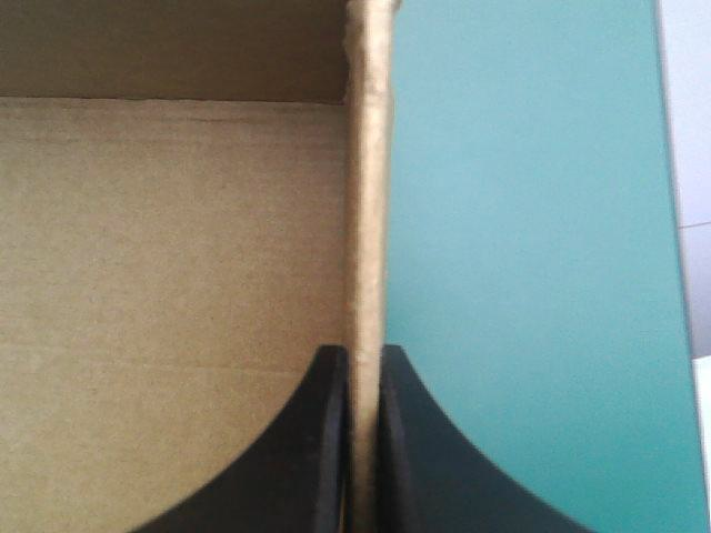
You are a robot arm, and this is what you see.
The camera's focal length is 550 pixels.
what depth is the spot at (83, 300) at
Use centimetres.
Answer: 20.7
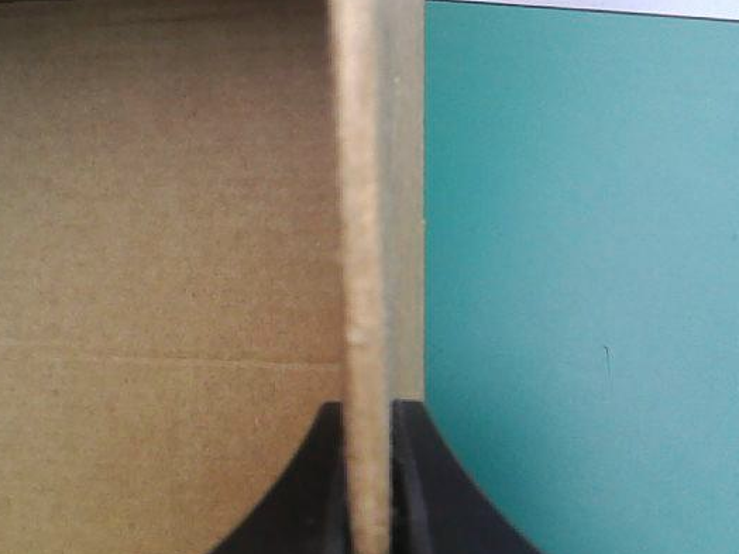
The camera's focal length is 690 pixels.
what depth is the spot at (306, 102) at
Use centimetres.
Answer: 16.8
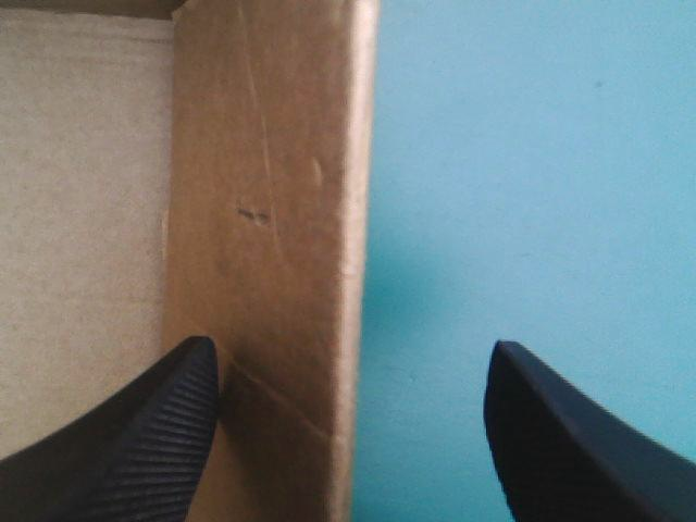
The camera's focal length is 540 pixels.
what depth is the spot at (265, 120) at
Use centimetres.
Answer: 10.4
